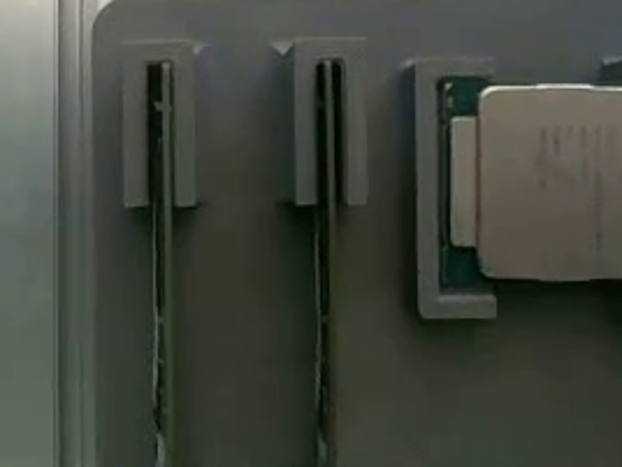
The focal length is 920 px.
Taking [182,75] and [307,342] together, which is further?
[307,342]

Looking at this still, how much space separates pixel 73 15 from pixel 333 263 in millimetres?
87

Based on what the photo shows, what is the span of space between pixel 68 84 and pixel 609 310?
13.8 centimetres

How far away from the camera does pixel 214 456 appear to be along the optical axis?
217mm

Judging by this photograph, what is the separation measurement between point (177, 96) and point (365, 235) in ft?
0.188

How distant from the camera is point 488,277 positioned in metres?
0.211

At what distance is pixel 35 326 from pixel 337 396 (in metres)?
0.074

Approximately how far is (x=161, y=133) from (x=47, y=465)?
89 millimetres

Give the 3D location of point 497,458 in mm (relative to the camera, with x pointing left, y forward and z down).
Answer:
(-42, 226, 52)

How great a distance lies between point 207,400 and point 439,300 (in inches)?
2.27

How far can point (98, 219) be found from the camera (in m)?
0.214

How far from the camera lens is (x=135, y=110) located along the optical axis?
0.619ft

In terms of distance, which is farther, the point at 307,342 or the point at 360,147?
the point at 307,342

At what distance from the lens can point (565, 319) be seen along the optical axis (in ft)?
0.741

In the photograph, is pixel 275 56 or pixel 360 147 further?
pixel 275 56

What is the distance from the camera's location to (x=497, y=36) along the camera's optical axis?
222 mm

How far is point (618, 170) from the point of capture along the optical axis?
0.212 meters

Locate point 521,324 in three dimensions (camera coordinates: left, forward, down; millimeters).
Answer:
(-48, 224, 21)

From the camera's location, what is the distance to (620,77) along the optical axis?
0.217m

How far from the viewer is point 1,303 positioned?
0.215 m

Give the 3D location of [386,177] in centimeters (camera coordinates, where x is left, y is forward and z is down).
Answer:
(-1.7, 21.8, -1.3)
